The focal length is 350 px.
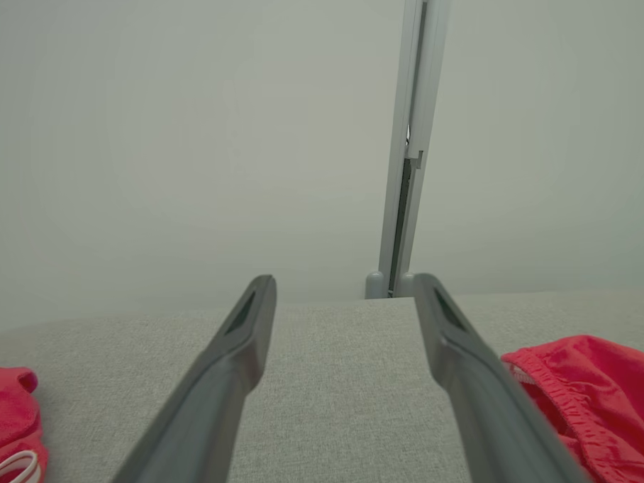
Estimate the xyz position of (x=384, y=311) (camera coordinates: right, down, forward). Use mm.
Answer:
(76, 86, 415)

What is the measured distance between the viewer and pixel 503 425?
5.7 centimetres

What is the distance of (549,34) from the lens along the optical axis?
1.912ft

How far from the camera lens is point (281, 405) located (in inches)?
10.82

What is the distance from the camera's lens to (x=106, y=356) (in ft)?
1.12

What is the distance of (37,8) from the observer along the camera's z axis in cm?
53.1

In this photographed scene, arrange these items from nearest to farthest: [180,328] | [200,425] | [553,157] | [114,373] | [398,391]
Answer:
[200,425] → [398,391] → [114,373] → [180,328] → [553,157]

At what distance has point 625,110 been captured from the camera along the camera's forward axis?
25.11 inches

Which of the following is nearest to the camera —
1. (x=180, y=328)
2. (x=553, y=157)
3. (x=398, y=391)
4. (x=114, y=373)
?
(x=398, y=391)

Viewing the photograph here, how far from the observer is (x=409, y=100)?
629 millimetres

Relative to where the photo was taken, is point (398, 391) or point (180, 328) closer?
point (398, 391)

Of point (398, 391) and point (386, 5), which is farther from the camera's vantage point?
point (386, 5)

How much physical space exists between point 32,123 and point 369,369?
65.2 centimetres

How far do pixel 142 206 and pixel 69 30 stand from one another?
281mm

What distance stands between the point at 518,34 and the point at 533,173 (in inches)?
10.25

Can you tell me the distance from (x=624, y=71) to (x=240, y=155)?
0.74m

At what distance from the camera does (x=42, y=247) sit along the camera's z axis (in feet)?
2.21

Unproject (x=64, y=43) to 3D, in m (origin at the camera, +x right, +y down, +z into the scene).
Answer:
(-0.384, -0.296, 0.553)

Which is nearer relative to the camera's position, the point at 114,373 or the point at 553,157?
the point at 114,373

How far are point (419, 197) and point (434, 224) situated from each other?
0.235ft

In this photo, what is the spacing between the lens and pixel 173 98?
0.60 m

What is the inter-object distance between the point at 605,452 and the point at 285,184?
0.59 m

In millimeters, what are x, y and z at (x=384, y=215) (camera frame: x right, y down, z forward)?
(130, -52, 714)
